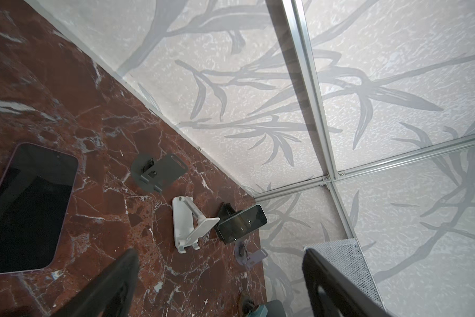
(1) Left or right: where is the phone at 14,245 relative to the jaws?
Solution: That's left.
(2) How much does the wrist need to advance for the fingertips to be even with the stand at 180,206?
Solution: 292mm more.
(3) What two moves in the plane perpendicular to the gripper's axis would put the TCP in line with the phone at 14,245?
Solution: You'd move 240mm left and 91mm down.
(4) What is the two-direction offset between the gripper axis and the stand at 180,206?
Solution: Move 99mm left and 218mm down.
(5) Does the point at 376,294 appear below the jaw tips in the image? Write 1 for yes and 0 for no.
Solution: 1.
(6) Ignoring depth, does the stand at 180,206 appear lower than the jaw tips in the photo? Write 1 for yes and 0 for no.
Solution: 0.
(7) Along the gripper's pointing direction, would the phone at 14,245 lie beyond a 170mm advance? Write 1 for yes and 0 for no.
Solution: 0
